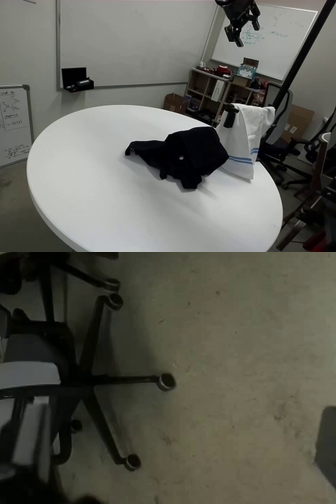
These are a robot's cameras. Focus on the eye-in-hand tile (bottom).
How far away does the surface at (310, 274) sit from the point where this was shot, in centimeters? 135.2 cm.
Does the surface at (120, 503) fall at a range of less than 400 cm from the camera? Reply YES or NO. YES.
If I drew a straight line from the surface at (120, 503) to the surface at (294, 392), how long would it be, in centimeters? 92.3 cm.
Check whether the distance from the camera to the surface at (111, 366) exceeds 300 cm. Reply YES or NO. NO.
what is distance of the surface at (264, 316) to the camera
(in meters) 1.456 m.
